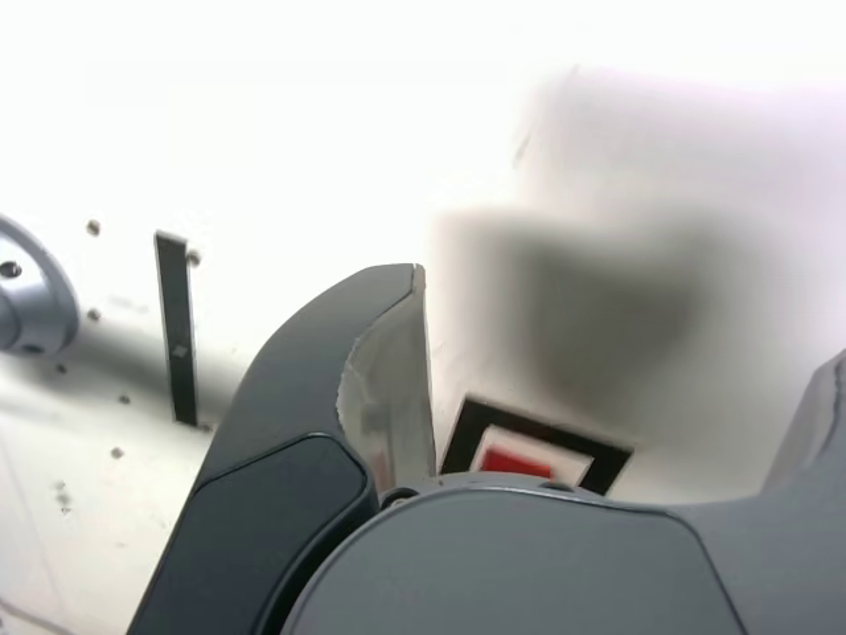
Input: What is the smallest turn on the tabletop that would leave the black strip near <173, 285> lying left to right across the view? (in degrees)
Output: 79
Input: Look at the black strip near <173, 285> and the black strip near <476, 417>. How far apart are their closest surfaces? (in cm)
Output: 17.1
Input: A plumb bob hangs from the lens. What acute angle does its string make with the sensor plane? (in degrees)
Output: 56
